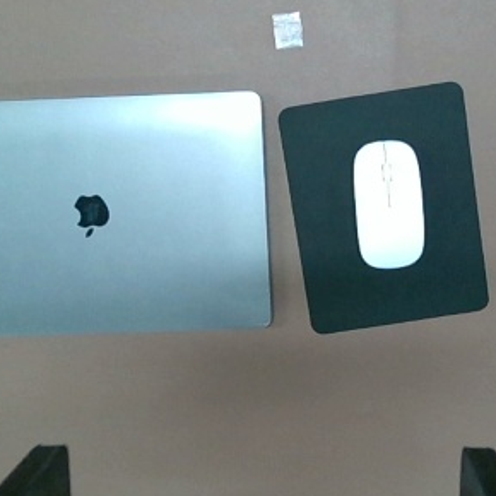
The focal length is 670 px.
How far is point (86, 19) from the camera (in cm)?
57.4
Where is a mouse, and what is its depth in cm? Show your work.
Pixel: (389, 195)
Opposite edges: (383, 140), (393, 268)
Span in pixels = sqrt((393 - 383)**2 + (268 - 140)**2) = 128 px
True span ~ 11.5 cm
Depth = focal length * true span / span in pixels = 670 * 11.5 / 128 = 60.2 cm
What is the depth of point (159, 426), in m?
0.624
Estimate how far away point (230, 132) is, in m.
0.576
